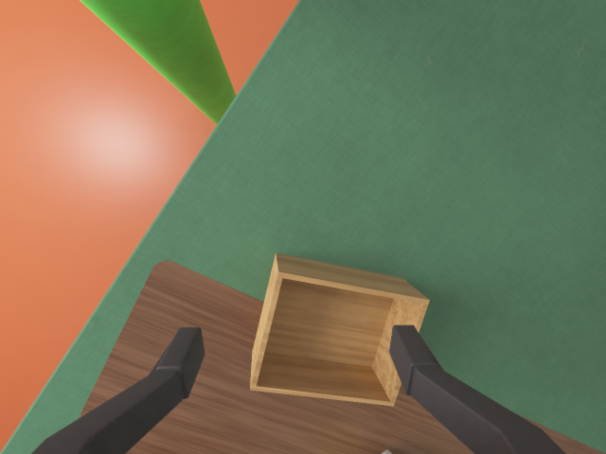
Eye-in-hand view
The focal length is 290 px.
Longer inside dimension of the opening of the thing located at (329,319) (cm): 10.3
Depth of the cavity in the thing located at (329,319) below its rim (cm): 3.9
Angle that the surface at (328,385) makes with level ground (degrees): 90
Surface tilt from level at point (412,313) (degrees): 90
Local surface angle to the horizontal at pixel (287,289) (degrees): 0
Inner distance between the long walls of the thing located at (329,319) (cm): 8.1
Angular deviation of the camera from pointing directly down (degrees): 14
